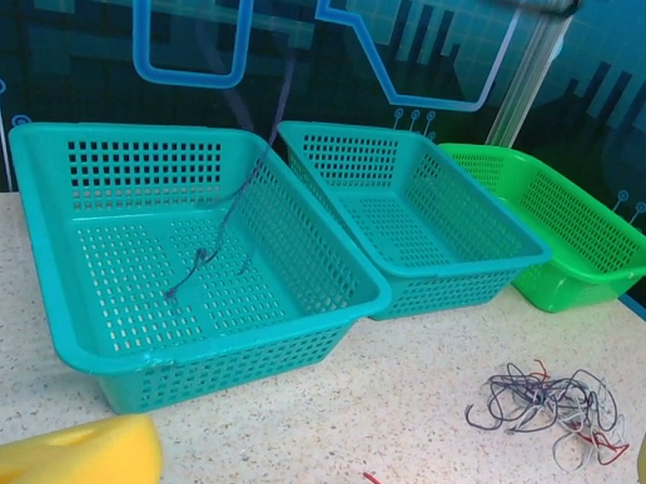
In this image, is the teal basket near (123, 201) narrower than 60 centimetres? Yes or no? yes
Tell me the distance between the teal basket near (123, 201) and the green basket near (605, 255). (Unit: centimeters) ~72.2 centimetres
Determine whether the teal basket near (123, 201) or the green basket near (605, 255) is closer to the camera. The teal basket, it seems.
